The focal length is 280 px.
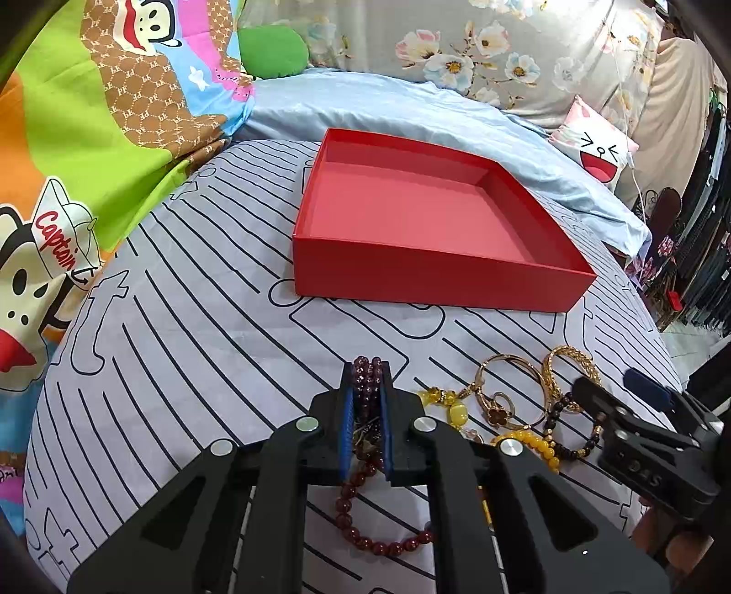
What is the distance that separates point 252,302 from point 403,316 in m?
0.10

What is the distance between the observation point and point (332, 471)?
6.1 centimetres

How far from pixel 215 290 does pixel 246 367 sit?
65mm

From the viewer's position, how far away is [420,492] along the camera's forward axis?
11.6cm

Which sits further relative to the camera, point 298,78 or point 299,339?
point 298,78

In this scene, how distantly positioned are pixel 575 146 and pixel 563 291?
1.14m

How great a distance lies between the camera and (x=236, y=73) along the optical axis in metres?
0.46

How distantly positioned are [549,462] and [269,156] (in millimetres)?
442

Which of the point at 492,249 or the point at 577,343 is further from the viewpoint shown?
the point at 492,249

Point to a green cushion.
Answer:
[272, 50]

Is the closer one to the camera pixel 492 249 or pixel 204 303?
pixel 204 303

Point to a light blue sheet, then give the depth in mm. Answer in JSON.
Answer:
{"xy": [411, 110], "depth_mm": 552}

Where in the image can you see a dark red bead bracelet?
(361, 526)

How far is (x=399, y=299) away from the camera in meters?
0.19

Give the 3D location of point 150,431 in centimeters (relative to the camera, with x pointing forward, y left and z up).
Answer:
(10.6, 11.7, -7.3)

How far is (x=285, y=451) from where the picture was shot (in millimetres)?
62

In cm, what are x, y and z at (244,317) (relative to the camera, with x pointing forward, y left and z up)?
(16.7, 7.7, -1.3)

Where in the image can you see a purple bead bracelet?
(366, 379)

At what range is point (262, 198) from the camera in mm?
261

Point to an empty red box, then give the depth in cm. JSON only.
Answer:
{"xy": [439, 274], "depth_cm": 17.1}

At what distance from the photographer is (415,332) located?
0.18 metres

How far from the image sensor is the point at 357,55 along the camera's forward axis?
86.8 cm
